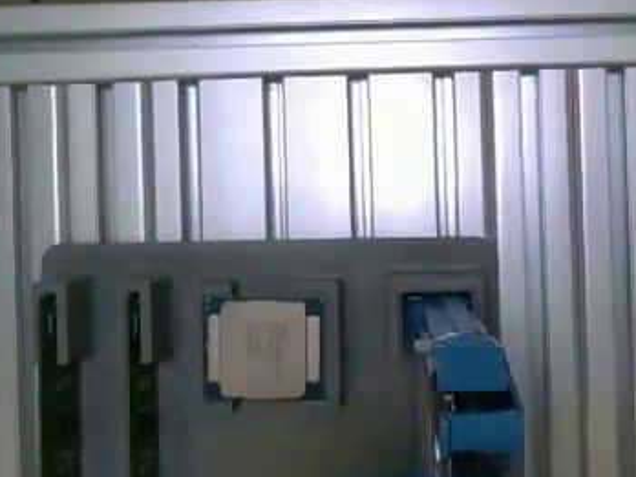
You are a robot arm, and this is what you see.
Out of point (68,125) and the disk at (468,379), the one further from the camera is point (68,125).
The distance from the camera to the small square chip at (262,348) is 31.6 cm.
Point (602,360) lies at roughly 31.7 cm from the camera.
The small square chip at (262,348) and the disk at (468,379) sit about 15.8 cm from each other.
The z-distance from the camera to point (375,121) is 32.8 cm.
